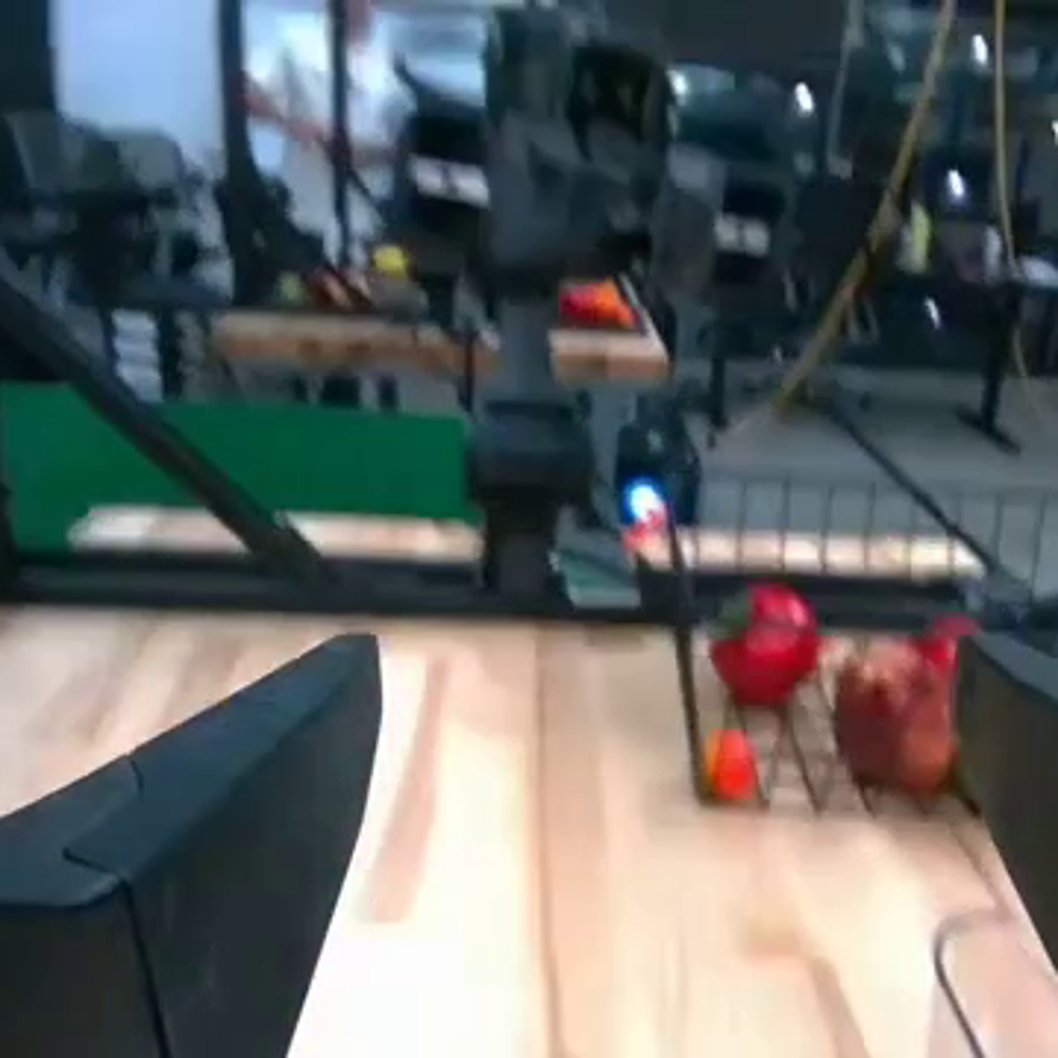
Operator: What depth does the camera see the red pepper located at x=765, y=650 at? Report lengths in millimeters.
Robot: 565 millimeters.
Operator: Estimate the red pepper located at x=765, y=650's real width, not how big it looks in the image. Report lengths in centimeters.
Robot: 5.9 centimeters.
